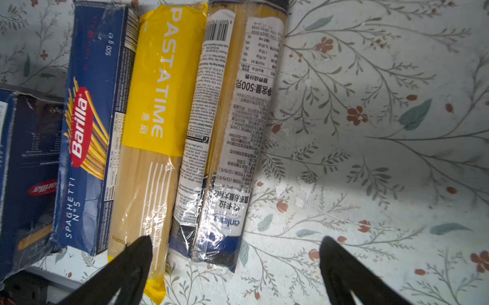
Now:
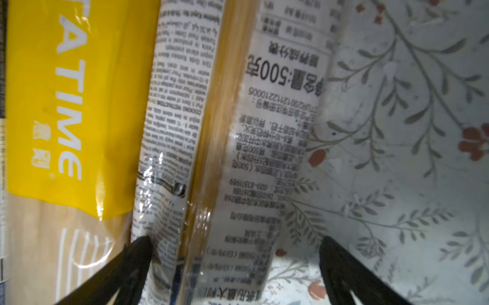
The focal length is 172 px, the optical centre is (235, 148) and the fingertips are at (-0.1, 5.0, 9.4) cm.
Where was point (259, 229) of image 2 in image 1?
[244, 160]
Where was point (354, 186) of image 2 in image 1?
[296, 143]
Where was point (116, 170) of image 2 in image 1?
[177, 133]
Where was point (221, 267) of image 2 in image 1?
[226, 178]
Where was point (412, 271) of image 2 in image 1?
[333, 190]
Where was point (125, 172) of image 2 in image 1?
[181, 136]
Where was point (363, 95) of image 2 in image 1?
[296, 95]
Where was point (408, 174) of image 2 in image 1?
[324, 134]
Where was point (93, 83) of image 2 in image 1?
[171, 94]
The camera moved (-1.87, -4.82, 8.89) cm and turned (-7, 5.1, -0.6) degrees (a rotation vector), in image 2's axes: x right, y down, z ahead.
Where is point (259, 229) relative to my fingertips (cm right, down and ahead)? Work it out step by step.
Same point in image 1: (244, 160)
Lens distortion: small
Corrected for the turn = (244, 160) rotated by (7, -5.1, 0.6) degrees = (229, 139)
Shift in y = 139 - 229 = -90 px
Pixels from centre = 139 - 148 = -9 px
Depth = (focal length * move down - pixels from centre * move ahead) / shift = (172 * (-4.82) - (-9) * 8.89) / (-90) = (-829.04 - (-80.01)) / (-90) = -749.03 / (-90) = 8.3 cm
Right of the camera ~ 1.2 cm
Down from the camera ~ 3.7 cm
From the fingertips = (right, down, depth) - fingertips = (1.2, 3.7, 8.3) - (-0.1, 5.0, 9.4) = (1.3, -1.3, -1.1) cm
Is that point where the fingertips would close? maybe
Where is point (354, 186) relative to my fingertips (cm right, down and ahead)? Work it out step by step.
Same point in image 1: (296, 143)
Lens distortion: small
Corrected for the turn = (296, 143) rotated by (7, -5.1, 0.6) degrees = (280, 123)
Shift in x = 280 - 354 = -74 px
Pixels from centre = 280 - 235 = 45 px
Depth = (focal length * move right - pixels from centre * move ahead) / shift = (172 * (-1.87) - 45 * 8.89) / (-74) = (-321.64 - 400.05) / (-74) = -721.69 / (-74) = 9.8 cm
Right of the camera = (x - centre x) * depth / focal length = (354 - 235) * 9.8 / 172 = 6.8 cm
Down from the camera = (y - centre y) * depth / focal length = (186 - 148) * 9.8 / 172 = 2.2 cm
From the fingertips = (right, down, depth) - fingertips = (6.8, 2.2, 9.8) - (-0.1, 5.0, 9.4) = (6.9, -2.8, 0.4) cm
Is that point where the fingertips would close? no
